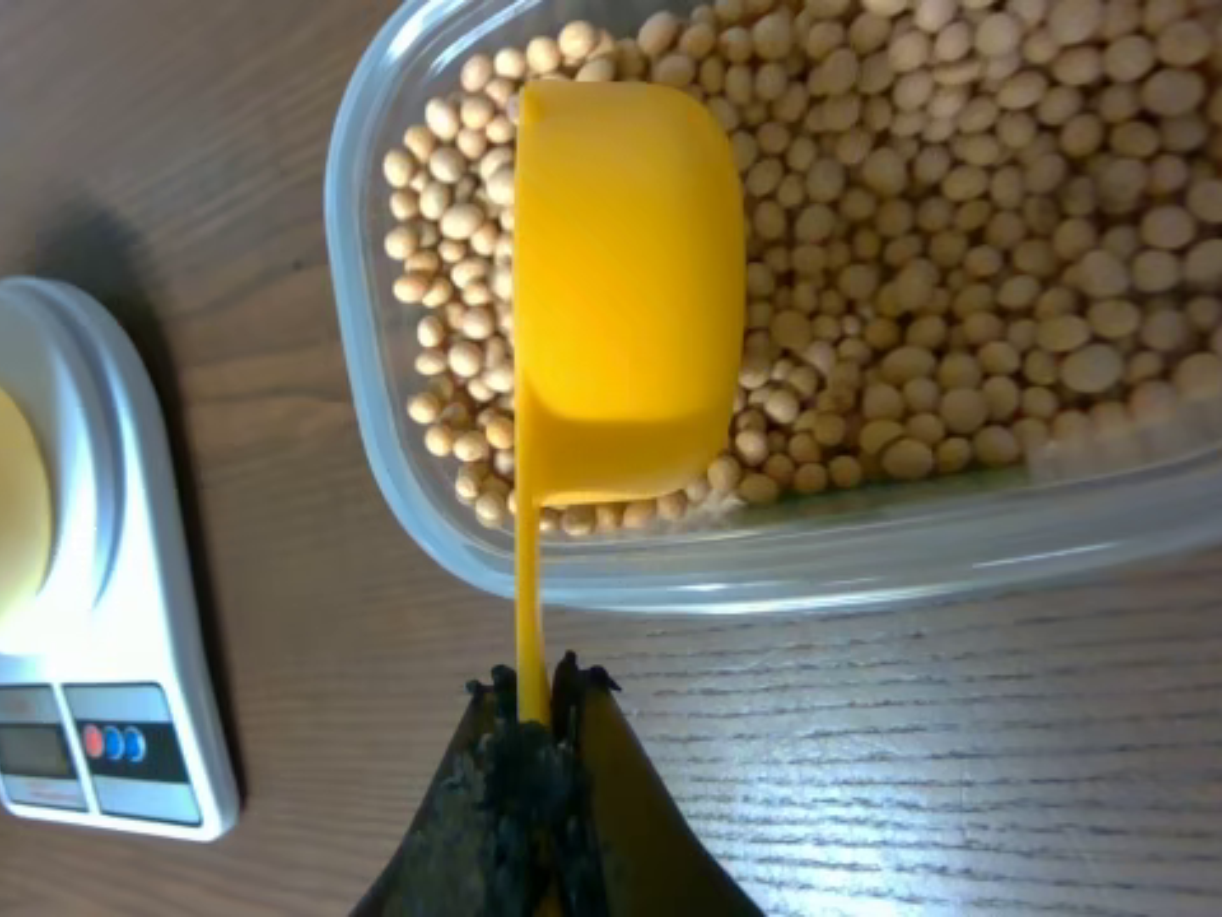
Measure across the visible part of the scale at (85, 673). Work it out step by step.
Real span ≈ 21.4 cm
Opposite edges: (9, 281), (118, 828)
Span in the image = sqrt((118 - 9)^2 + (828 - 281)^2) = 558 px
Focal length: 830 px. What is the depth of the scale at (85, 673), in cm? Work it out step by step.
Depth = focal length * real span / span in the image = 830 * 21.4 / 558 = 31.8 cm
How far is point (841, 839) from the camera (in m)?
0.193
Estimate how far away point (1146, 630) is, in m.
0.159
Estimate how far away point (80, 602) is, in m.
0.295
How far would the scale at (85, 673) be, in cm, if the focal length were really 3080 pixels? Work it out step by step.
Depth = focal length * real span / span in the image = 3080 * 21.4 / 558 = 118.1 cm
